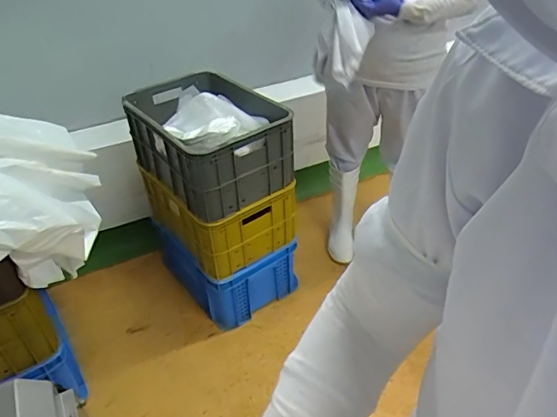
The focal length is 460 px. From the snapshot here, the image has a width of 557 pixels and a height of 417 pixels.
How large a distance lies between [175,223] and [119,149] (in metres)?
0.30

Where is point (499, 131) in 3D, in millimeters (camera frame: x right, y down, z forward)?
(113, -39, 233)

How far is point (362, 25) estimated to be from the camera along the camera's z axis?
1211 millimetres

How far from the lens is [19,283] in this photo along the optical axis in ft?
3.78

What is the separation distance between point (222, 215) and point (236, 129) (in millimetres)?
268

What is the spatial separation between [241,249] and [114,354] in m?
0.59

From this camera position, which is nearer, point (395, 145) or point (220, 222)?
point (220, 222)

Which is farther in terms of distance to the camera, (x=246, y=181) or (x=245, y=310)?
(x=245, y=310)

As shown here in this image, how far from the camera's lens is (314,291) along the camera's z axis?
1.92 meters

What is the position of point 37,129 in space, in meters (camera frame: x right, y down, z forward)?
(-0.681, -0.224, 1.289)

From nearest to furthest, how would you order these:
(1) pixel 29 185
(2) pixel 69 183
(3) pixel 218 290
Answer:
(1) pixel 29 185, (2) pixel 69 183, (3) pixel 218 290

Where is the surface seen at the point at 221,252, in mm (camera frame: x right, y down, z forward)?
(-175, 134, 1400)

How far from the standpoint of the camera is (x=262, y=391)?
4.739 ft

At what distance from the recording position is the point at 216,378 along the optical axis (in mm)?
1469

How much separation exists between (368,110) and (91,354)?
1298mm

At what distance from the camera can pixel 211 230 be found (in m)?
1.34

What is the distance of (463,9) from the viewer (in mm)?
1304

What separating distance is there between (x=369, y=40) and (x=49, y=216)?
0.94 m

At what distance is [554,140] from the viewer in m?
0.19

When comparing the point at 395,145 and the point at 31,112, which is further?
the point at 395,145

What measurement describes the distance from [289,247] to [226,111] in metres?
0.58

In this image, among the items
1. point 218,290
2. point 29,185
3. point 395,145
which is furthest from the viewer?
point 395,145

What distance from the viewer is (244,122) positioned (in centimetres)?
126.5
